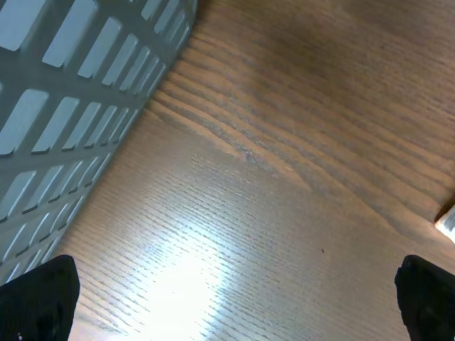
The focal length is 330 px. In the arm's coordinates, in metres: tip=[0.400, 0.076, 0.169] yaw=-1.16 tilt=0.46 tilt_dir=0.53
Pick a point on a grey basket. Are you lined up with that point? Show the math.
Grey basket: pixel (43, 51)
Spot straight below the gripper: (245, 199)
Error right in the picture ≈ -0.060 m
Error up in the picture ≈ 0.067 m
Picture right, in the arm's axes = (cos(yaw), sin(yaw)) = (cos(-1.16), sin(-1.16)) = (0.399, -0.917)
Picture up, in the arm's axes = (-sin(yaw), cos(yaw)) = (0.917, 0.399)
Move = error right × picture right + error up × picture up = -0.060 × (0.399, -0.917) + 0.067 × (0.917, 0.399) = (0.037, 0.082) m
Target = tip + move = (0.400, 0.076) + (0.037, 0.082) = (0.437, 0.158) m
Length of the move = √(0.037² + 0.082²) = 0.090 m
Lined up (within 0.02 m)? 0.090 ≥ 0.02, so no
